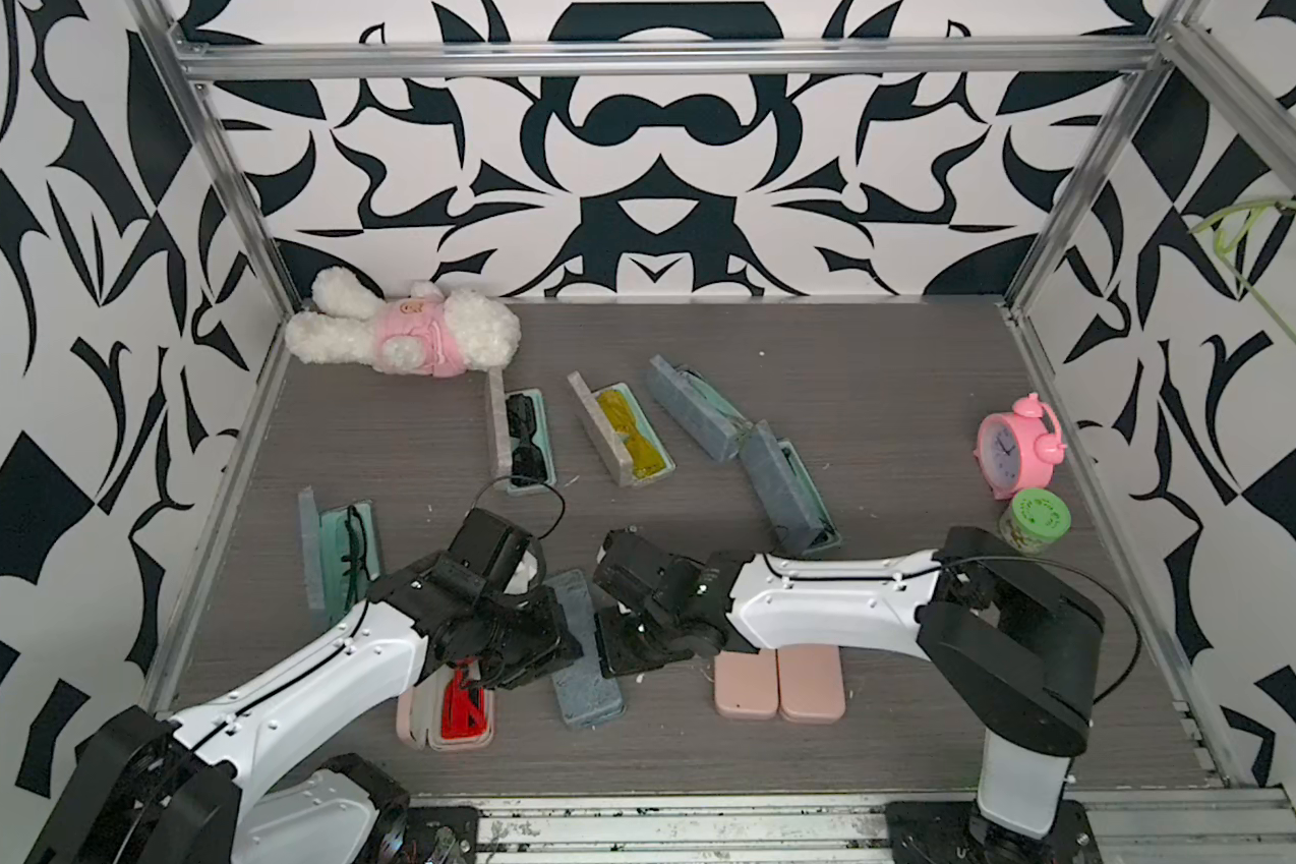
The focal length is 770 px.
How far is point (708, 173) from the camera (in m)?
1.09
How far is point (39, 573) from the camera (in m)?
0.74
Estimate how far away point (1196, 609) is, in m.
0.91
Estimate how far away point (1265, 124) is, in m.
0.77
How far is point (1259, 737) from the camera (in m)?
0.82
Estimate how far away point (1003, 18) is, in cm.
92.9
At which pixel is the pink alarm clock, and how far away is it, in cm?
(1017, 450), 94.4 cm
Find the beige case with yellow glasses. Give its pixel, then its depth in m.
(625, 436), 1.050 m
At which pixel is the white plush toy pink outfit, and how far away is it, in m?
(444, 335), 1.069 m
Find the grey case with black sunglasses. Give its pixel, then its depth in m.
(522, 453), 1.030 m
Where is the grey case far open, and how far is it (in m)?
(722, 429), 0.981 m
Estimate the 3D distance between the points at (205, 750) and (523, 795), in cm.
42.9
